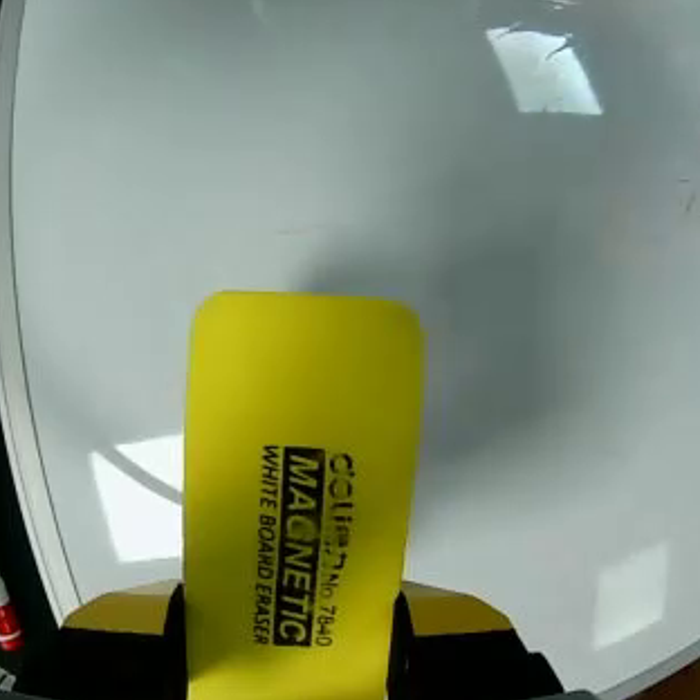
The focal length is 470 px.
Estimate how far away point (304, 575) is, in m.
0.087
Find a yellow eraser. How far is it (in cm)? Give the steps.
Location: (304, 389)
Edge pixels: (185, 513), (407, 525)
Apparent span = √((407 − 185)² + (525 − 513)²) = 222 px
Physical span ≈ 4.3 cm
Depth = focal length × physical span ÷ apparent span = 470 × 4.3 ÷ 222 = 9.1 cm
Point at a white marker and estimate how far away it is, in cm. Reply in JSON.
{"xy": [3, 624], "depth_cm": 18.3}
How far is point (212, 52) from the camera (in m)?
0.171
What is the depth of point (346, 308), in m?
0.091
